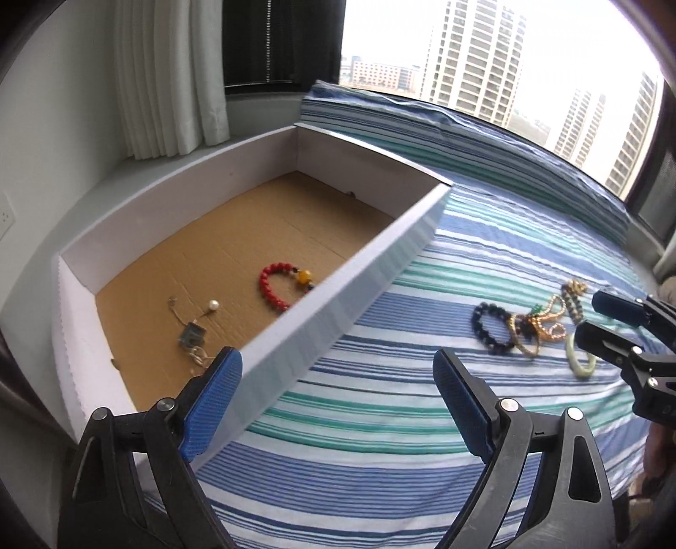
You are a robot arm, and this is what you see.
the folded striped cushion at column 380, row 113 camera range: 536 millimetres
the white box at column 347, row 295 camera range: 214 millimetres
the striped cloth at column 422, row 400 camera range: 234 millimetres
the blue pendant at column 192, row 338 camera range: 250 millimetres
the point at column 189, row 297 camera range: 288 millimetres
